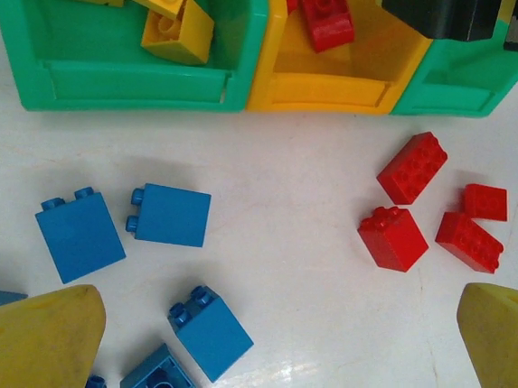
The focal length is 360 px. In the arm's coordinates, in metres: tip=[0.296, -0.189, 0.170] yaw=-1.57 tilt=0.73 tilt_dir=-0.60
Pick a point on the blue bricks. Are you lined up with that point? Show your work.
Blue bricks: at (169, 215)
Going straight down, the gripper lands at: (174, 255)
Error right in the image ≈ -0.009 m
Error up in the image ≈ 0.025 m
Image right, in the arm's axes = (cos(yaw), sin(yaw)) = (cos(-1.57), sin(-1.57)) = (0.001, -1.000)
Image up, in the arm's axes = (-sin(yaw), cos(yaw)) = (1.000, 0.001)
Move = error right × image right + error up × image up = -0.009 × (0.001, -1.000) + 0.025 × (1.000, 0.001) = (0.025, 0.009) m
Goal = tip + move = (0.296, -0.189) + (0.025, 0.009) = (0.321, -0.180) m
Length of the move = √(0.025² + 0.009²) = 0.027 m
Lined up (within 0.02 m)? 0.027 ≥ 0.02, so no
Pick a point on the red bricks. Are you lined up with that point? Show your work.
Red bricks: at (393, 237)
Going straight down, the gripper lands at: (174, 255)
Error right in the image ≈ 0.155 m
Error up in the image ≈ 0.007 m
Image right, in the arm's axes = (cos(yaw), sin(yaw)) = (cos(-1.57), sin(-1.57)) = (0.001, -1.000)
Image up, in the arm's axes = (-sin(yaw), cos(yaw)) = (1.000, 0.001)
Move = error right × image right + error up × image up = 0.155 × (0.001, -1.000) + 0.007 × (1.000, 0.001) = (0.007, -0.155) m
Goal = tip + move = (0.296, -0.189) + (0.007, -0.155) = (0.303, -0.344) m
Length of the move = √(0.007² + (-0.155)²) = 0.155 m
Lined up (within 0.02 m)? 0.155 ≥ 0.02, so no
